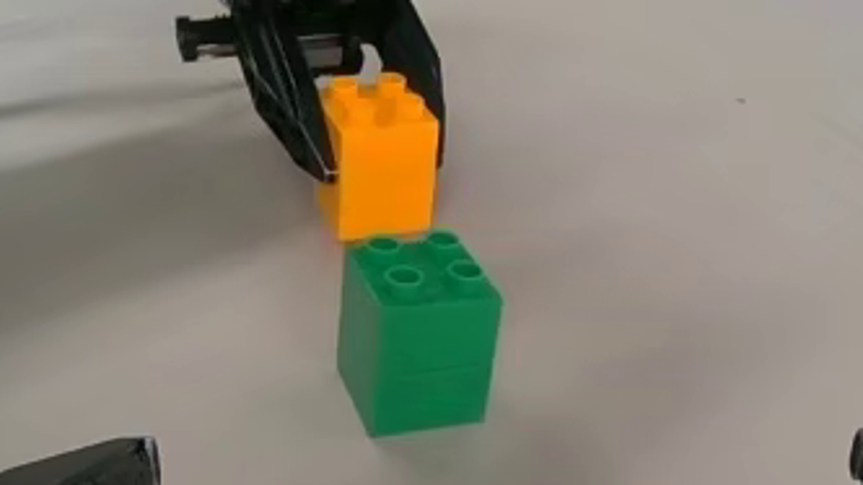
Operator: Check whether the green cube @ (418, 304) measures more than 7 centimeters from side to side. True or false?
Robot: False
